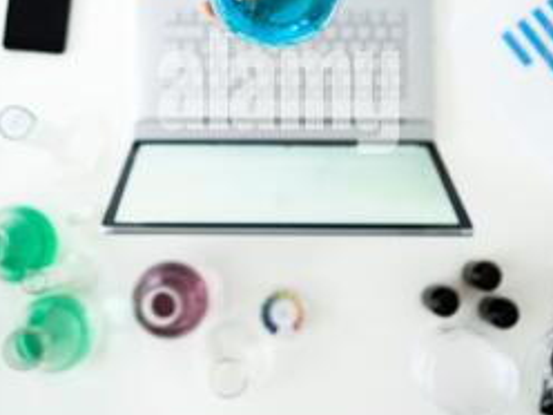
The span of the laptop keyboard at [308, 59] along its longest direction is 10.7 inches.
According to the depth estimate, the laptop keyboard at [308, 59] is 35.6 inches from the camera.
